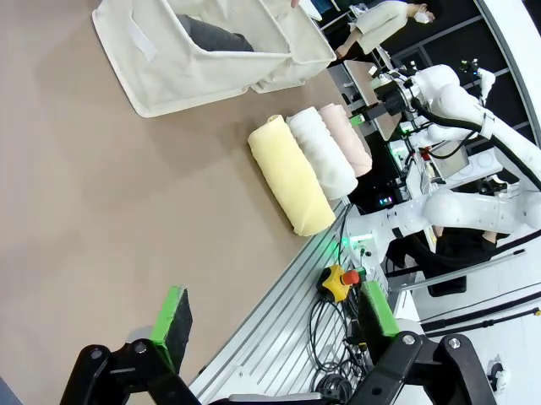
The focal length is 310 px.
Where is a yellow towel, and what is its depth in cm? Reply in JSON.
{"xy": [290, 176], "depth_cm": 51.8}
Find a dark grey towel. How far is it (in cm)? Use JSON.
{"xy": [209, 37], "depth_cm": 43.3}
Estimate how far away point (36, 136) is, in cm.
26.3
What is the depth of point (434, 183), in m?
2.806
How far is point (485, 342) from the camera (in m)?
2.217
